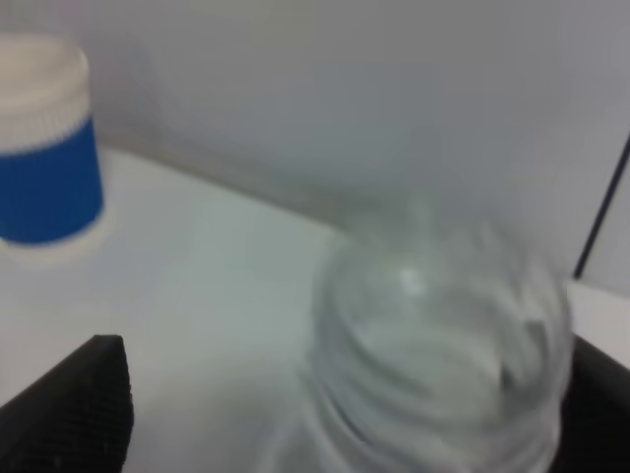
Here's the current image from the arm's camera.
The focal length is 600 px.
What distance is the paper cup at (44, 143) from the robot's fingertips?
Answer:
The gap is 22.3 centimeters.
